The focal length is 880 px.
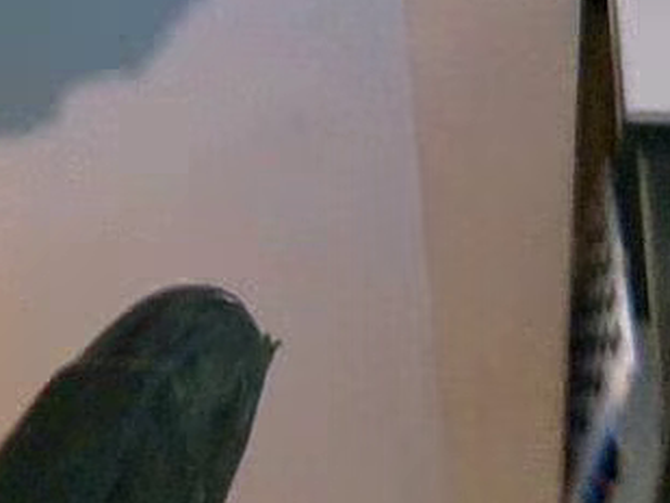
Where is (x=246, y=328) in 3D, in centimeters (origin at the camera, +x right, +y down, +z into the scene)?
(-0.9, 0.8, 9.8)

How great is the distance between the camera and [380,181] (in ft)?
1.880

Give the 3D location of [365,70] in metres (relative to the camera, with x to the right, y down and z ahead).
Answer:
(0.020, -0.107, 0.526)

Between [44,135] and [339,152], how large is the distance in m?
0.199

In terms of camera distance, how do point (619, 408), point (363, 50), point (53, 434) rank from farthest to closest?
point (619, 408)
point (363, 50)
point (53, 434)

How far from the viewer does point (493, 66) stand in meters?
0.502

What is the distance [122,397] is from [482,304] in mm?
556

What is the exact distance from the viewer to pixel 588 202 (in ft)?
1.782

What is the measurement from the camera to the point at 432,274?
0.611 meters

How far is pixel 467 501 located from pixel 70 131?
44.4 centimetres

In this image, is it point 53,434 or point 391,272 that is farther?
point 391,272

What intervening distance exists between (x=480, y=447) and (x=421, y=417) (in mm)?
57

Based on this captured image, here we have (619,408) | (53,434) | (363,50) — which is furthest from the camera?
(619,408)

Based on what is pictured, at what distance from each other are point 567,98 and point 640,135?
15.1 centimetres

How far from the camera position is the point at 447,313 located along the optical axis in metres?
0.631

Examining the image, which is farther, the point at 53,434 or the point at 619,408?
the point at 619,408

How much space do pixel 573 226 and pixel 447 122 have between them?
109 mm

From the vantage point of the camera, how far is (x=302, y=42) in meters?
0.525

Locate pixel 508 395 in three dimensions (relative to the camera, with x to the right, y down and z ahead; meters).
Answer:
(0.135, 0.112, 0.667)

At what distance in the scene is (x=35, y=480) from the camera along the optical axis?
0.068 m

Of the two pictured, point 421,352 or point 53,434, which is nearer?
point 53,434

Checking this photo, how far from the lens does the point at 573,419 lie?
0.671 metres

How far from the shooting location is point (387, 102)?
0.536 m
